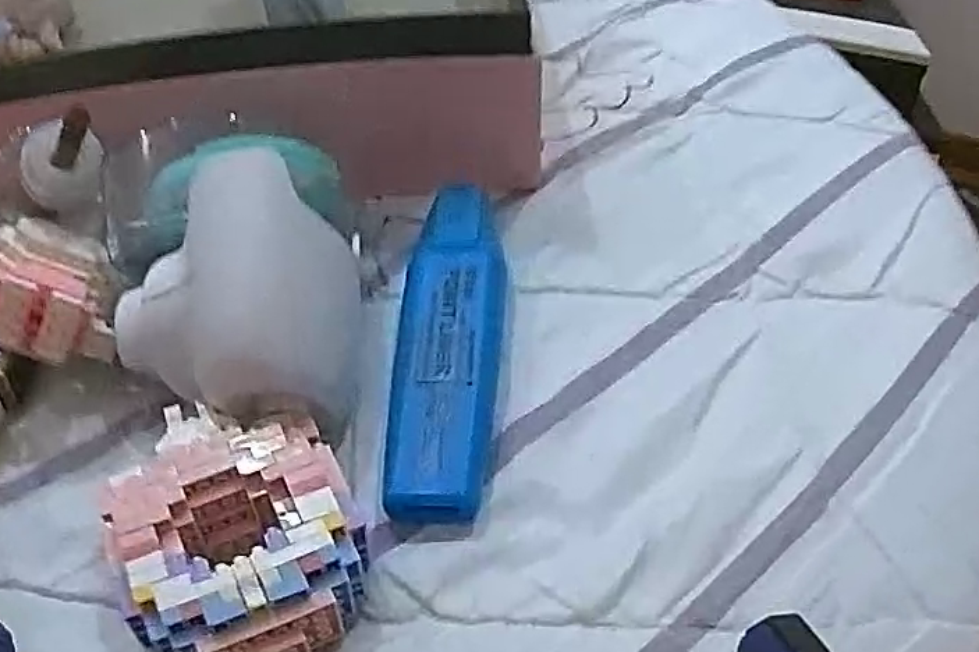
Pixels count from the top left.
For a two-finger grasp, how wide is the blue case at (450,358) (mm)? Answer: I'd say 25mm.
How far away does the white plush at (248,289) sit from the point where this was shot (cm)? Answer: 18.0cm.
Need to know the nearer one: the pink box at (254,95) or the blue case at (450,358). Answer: Should be the blue case.
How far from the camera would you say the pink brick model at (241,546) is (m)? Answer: Looks like 0.164m.
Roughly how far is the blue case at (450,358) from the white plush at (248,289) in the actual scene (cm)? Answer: Somewhere around 4.9cm.
